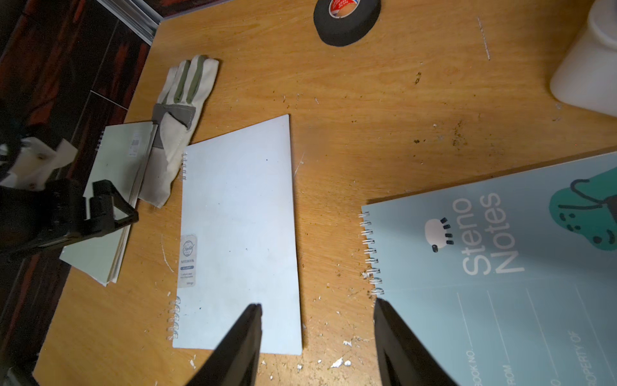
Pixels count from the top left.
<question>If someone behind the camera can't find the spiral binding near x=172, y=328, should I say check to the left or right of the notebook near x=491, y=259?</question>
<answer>left</answer>
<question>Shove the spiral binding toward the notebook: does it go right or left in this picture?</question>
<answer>right</answer>
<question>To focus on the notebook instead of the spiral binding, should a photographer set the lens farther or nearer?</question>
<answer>nearer</answer>
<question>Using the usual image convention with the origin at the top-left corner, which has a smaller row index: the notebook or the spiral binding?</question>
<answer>the notebook</answer>
